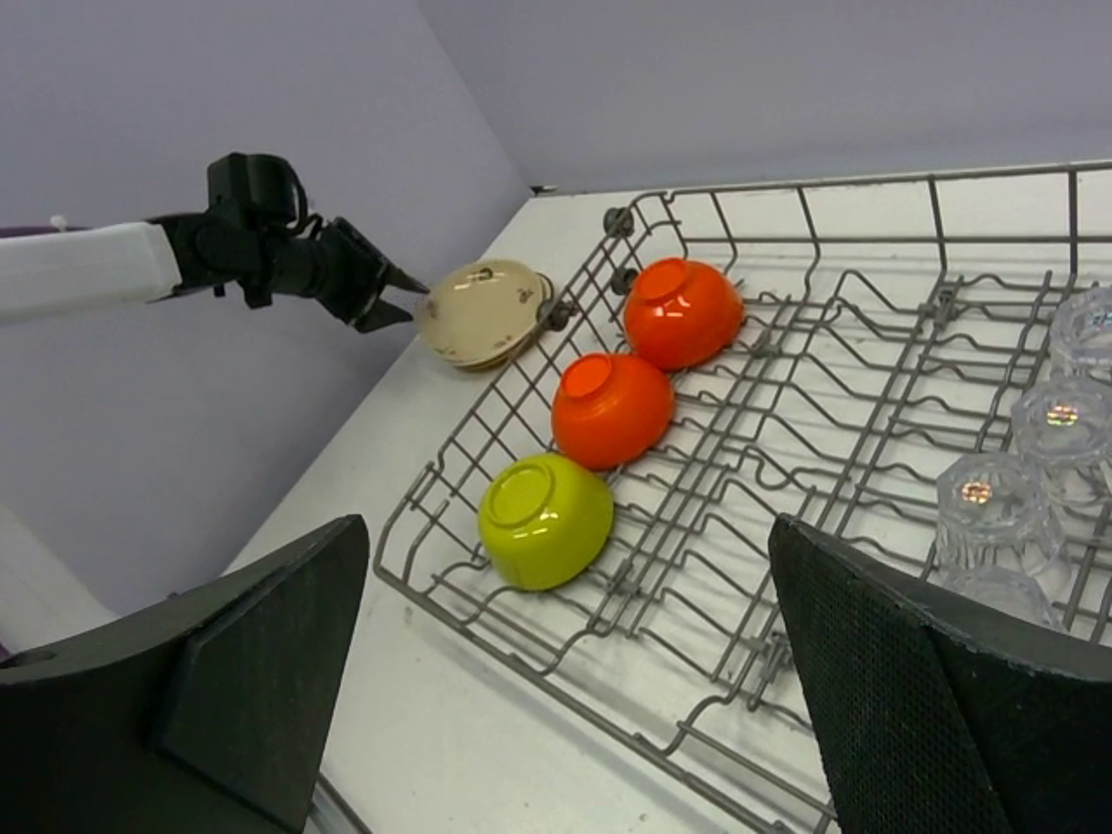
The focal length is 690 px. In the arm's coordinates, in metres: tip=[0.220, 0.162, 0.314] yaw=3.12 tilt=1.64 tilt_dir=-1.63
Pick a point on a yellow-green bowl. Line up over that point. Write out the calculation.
Yellow-green bowl: pixel (546, 511)
Going straight down, the gripper lands at: (860, 833)
Offset right in the image ≈ -0.155 m
Offset up in the image ≈ 0.219 m
Image right, in the arm's axes = (cos(yaw), sin(yaw)) = (cos(3.12), sin(3.12)) = (-1.000, 0.022)
Image up, in the arm's axes = (-sin(yaw), cos(yaw)) = (-0.022, -1.000)
Move = offset right × image right + offset up × image up = -0.155 × (-1.000, 0.022) + 0.219 × (-0.022, -1.000) = (0.150, -0.222) m
Goal = tip + move = (0.220, 0.162) + (0.150, -0.222) = (0.370, -0.060) m
Length of the move = √(0.150² + (-0.222)²) = 0.268 m
Lined up to begin with (within 0.02 m)? 0.268 ≥ 0.02, so no
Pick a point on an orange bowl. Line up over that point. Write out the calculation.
Orange bowl: pixel (615, 403)
Going straight down, the gripper lands at: (860, 833)
Offset right in the image ≈ -0.095 m
Offset up in the image ≈ 0.307 m
Image right, in the arm's axes = (cos(yaw), sin(yaw)) = (cos(3.12), sin(3.12)) = (-1.000, 0.022)
Image up, in the arm's axes = (-sin(yaw), cos(yaw)) = (-0.022, -1.000)
Move = offset right × image right + offset up × image up = -0.095 × (-1.000, 0.022) + 0.307 × (-0.022, -1.000) = (0.088, -0.309) m
Goal = tip + move = (0.220, 0.162) + (0.088, -0.309) = (0.308, -0.147) m
Length of the move = √(0.088² + (-0.309)²) = 0.321 m
Lined up to begin with (within 0.02 m)? 0.321 ≥ 0.02, so no
